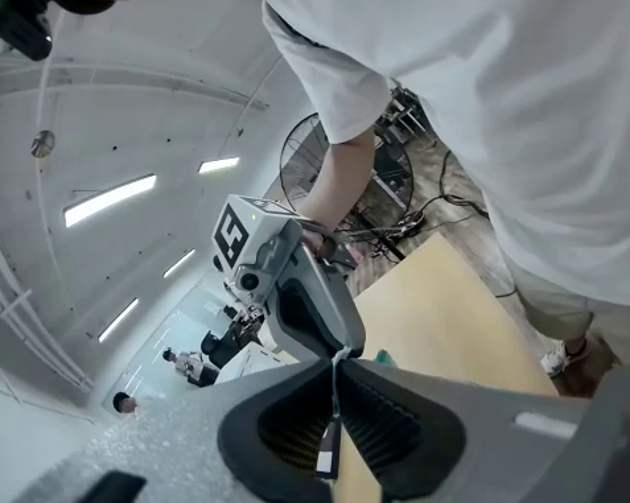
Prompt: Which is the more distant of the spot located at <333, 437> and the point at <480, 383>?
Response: The spot located at <333, 437>

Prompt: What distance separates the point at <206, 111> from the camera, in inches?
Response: 123.2 inches

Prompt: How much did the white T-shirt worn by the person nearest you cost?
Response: I can't tell what the T-shirt cost from this photo.

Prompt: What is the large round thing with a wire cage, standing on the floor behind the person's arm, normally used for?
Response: Blowing air to cool people

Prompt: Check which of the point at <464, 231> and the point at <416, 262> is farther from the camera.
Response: The point at <464, 231>

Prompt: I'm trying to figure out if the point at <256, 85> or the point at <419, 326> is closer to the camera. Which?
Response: The point at <419, 326>

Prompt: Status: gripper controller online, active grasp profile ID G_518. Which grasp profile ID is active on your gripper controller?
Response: The active grasp profile ID is G_518.

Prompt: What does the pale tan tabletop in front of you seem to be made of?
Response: It seems to be made of wood or a wood-like board.

